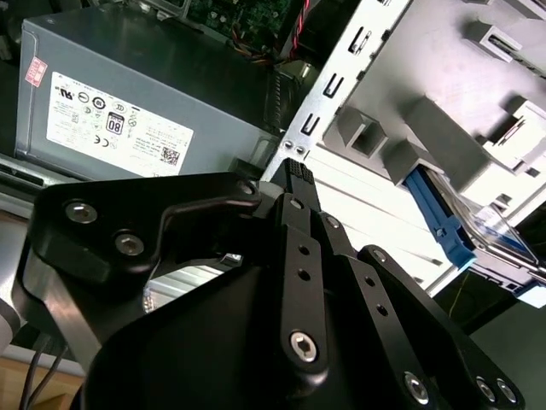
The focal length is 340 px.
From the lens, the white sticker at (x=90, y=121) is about 7.5 inches away.
